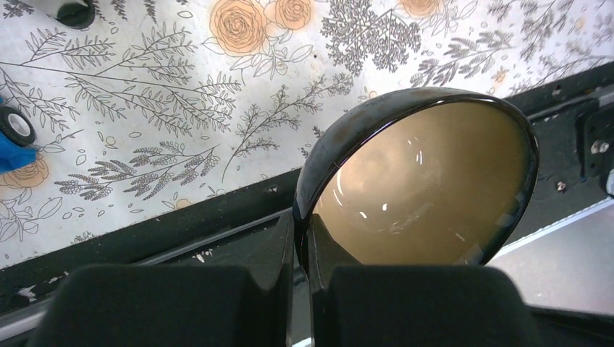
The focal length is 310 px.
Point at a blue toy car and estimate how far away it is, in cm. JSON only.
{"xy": [18, 136], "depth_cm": 18.4}
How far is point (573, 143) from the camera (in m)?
0.321
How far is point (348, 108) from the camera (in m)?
0.253
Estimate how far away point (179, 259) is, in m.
0.246
